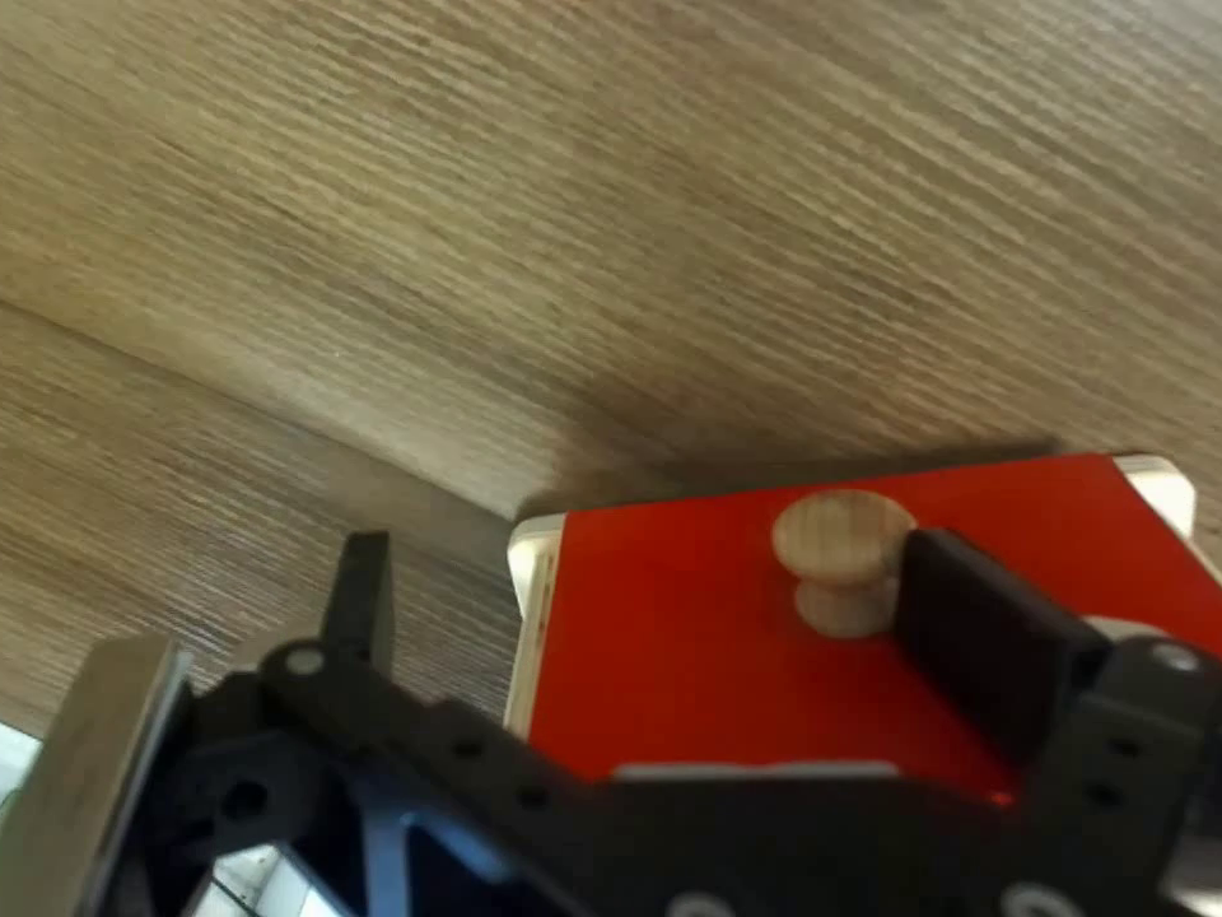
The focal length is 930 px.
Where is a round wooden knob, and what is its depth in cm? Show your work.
Position in the image: (844, 541)
Edges: (816, 631), (854, 490)
Size in pixels = √((854 - 816)² + (631 - 490)²) = 146 px
Real size ≈ 2.8 cm
Distance from the camera = focal length · real size / size in pixels = 930 · 2.8 / 146 = 17.8 cm
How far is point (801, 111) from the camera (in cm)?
18.2
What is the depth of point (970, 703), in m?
0.14
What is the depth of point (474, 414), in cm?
22.8
